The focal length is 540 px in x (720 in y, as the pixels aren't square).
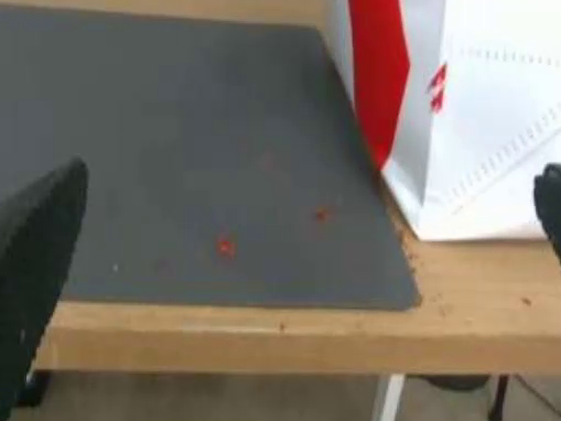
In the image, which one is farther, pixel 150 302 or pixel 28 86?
pixel 28 86

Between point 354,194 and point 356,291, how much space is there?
0.274ft

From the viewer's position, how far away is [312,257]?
0.311 meters

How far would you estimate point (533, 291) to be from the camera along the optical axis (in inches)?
12.25

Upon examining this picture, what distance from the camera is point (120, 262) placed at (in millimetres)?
291

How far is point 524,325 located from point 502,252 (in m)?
0.054

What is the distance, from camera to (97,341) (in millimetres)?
260

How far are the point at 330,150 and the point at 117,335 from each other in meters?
0.206

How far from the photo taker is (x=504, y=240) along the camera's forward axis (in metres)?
0.346

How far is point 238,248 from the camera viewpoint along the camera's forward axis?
31.1cm

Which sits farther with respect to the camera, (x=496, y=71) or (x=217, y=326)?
(x=496, y=71)

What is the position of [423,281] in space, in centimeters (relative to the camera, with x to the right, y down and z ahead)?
(8.1, 3.0, 30.9)

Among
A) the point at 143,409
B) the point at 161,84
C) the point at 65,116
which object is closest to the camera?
the point at 65,116

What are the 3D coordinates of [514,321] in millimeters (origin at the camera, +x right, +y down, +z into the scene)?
(126, 45, 292)

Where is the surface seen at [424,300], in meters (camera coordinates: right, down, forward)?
(0.079, 0.037, 0.296)

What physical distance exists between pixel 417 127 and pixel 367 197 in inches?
2.24

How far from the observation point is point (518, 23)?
29.3 cm

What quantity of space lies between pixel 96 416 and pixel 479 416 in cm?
95.0

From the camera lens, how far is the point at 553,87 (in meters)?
0.304

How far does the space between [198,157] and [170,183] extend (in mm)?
37

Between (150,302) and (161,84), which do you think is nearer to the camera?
(150,302)

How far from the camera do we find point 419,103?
1.047 feet

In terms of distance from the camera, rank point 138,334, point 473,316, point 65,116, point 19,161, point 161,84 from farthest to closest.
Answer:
point 161,84 → point 65,116 → point 19,161 → point 473,316 → point 138,334
